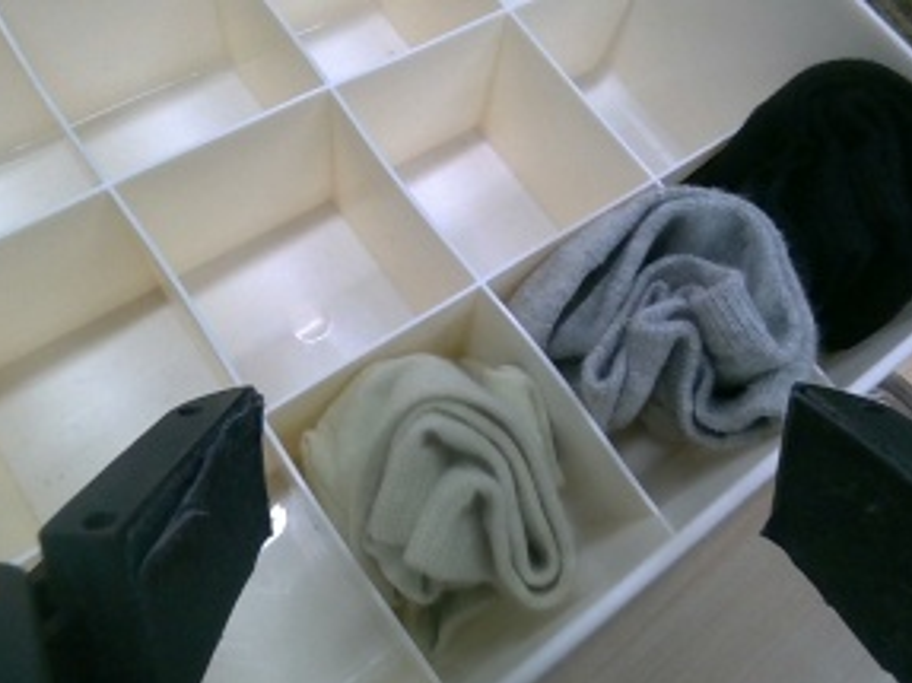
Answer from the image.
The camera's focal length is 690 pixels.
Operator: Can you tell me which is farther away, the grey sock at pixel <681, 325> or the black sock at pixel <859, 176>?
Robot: My answer is the black sock.
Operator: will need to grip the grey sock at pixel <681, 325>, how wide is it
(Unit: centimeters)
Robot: 5.2cm, roughly.
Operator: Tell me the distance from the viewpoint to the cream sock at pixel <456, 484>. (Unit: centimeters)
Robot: Approximately 11.7cm.
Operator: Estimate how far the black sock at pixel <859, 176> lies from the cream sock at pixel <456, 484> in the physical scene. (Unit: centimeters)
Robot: About 12.3cm, straight-line.
